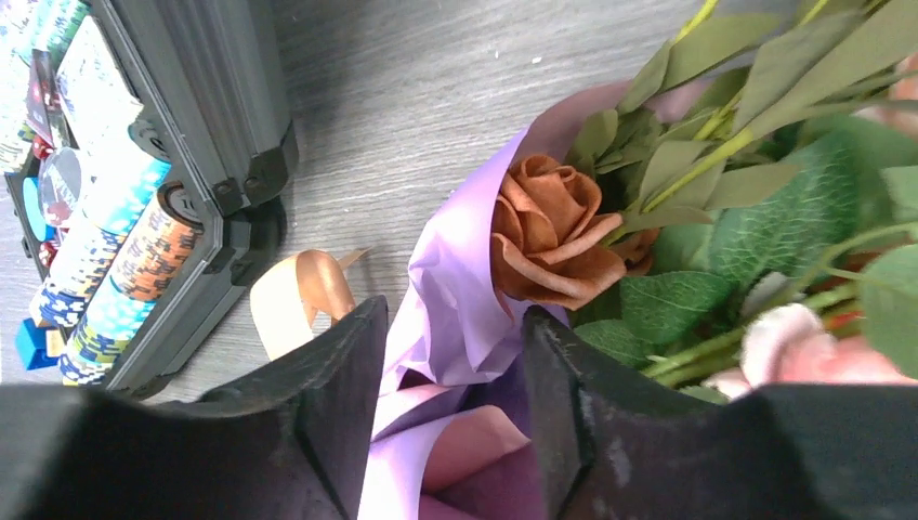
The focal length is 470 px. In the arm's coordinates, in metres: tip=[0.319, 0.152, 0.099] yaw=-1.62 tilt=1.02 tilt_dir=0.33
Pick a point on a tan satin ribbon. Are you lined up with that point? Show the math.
Tan satin ribbon: pixel (301, 289)
Spot straight below the gripper: (452, 314)
Gap right in the picture ≈ -0.091 m
Gap up in the picture ≈ 0.006 m
Picture right, in the arm's axes = (cos(yaw), sin(yaw)) = (cos(-1.62), sin(-1.62)) = (-0.049, -0.999)
Picture up, in the arm's axes = (-sin(yaw), cos(yaw)) = (0.999, -0.049)
Move = gap right * picture right + gap up * picture up = -0.091 * (-0.049, -0.999) + 0.006 * (0.999, -0.049) = (0.010, 0.091) m
Goal = tip + move = (0.319, 0.152) + (0.010, 0.091) = (0.329, 0.243) m
Length of the move = sqrt(0.010^2 + 0.091^2) = 0.092 m
Lined up (within 0.02 m)? 0.092 >= 0.02, so no
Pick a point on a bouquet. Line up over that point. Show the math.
Bouquet: pixel (690, 213)
Spot straight below the gripper: (452, 314)
Gap right in the picture ≈ 0.069 m
Gap up in the picture ≈ 0.029 m
Picture right, in the arm's axes = (cos(yaw), sin(yaw)) = (cos(-1.62), sin(-1.62)) = (-0.049, -0.999)
Picture up, in the arm's axes = (-sin(yaw), cos(yaw)) = (0.999, -0.049)
Move = gap right * picture right + gap up * picture up = 0.069 * (-0.049, -0.999) + 0.029 * (0.999, -0.049) = (0.026, -0.070) m
Goal = tip + move = (0.319, 0.152) + (0.026, -0.070) = (0.345, 0.082) m
Length of the move = sqrt(0.026^2 + (-0.070)^2) = 0.075 m
Lined up already (within 0.02 m)? 0.075 >= 0.02, so no
